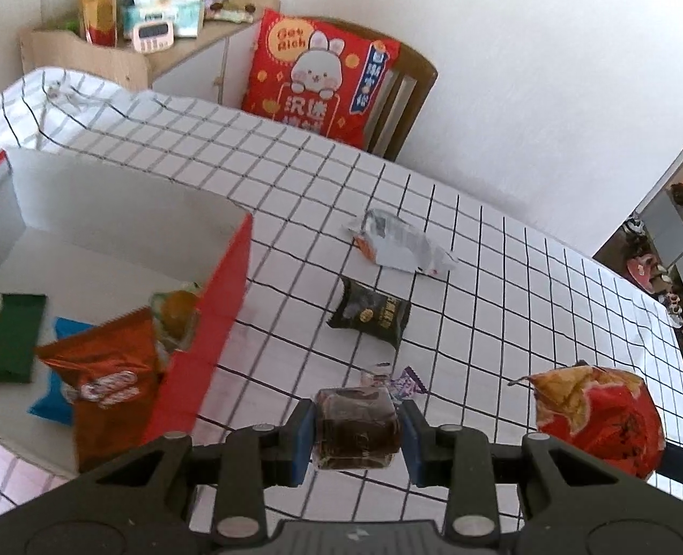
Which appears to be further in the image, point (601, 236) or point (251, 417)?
point (601, 236)

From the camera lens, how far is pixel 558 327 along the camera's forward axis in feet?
1.49

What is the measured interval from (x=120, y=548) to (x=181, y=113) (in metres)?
0.61

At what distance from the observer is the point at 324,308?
15.17 inches

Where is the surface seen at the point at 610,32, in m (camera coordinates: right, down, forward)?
(0.715, -0.695, 0.757)

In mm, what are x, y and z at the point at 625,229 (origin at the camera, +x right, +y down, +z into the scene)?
(2012, -389, 2326)

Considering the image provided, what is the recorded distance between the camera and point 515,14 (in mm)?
826

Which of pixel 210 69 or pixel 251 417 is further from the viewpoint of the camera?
pixel 210 69

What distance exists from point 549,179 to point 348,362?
1111mm

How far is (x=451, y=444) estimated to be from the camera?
0.306 ft

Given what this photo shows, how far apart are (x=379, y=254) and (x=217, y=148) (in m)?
0.26

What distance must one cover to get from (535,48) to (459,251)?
81.1 centimetres

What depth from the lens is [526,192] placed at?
120.5 cm

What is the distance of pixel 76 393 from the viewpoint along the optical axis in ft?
0.70

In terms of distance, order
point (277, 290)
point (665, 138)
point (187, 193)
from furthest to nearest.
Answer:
point (665, 138) > point (277, 290) > point (187, 193)

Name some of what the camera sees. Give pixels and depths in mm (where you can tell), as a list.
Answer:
- checked tablecloth (468, 288): 453 mm
- small dark wrapped cake (354, 428): 126 mm
- red box (200, 347)

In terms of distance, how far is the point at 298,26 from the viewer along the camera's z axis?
0.88 m

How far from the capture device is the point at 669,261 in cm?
205.7
